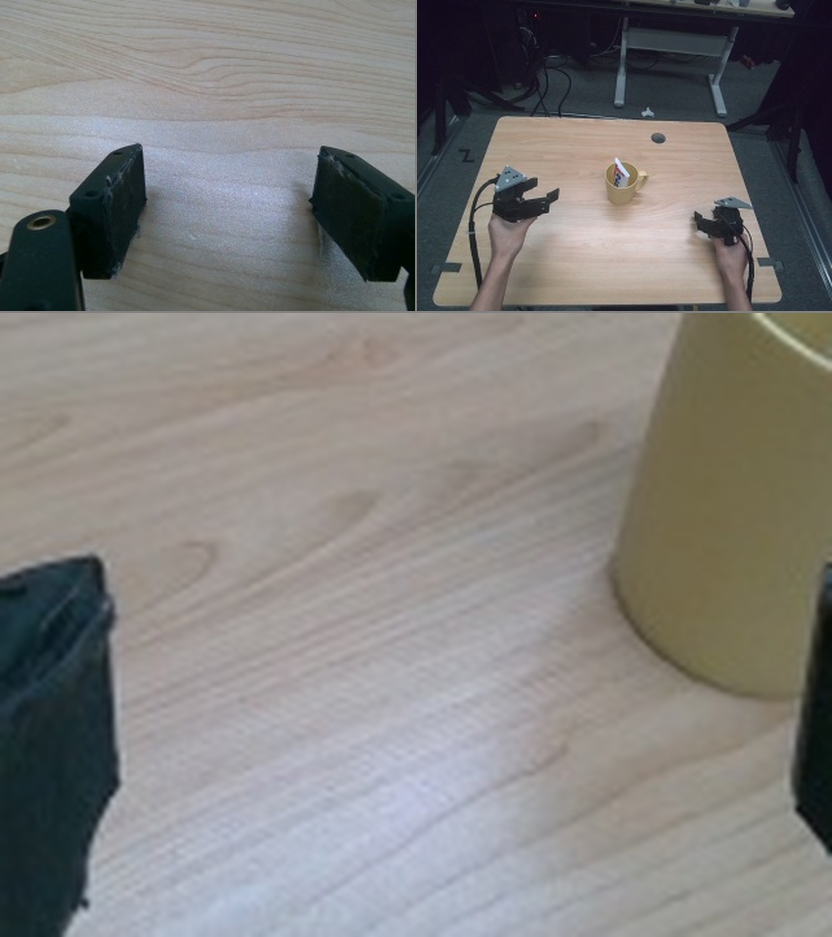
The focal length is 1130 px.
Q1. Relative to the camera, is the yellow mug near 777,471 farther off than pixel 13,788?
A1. yes

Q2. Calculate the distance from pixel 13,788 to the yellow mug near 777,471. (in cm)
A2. 20.2

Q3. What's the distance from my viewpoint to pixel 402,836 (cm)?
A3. 25.4

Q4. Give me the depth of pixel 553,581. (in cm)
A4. 31.3

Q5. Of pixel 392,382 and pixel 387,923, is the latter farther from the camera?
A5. no

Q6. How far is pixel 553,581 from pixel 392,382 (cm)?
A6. 9.0

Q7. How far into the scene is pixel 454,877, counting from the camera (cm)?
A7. 24.9

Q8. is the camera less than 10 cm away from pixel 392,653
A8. no

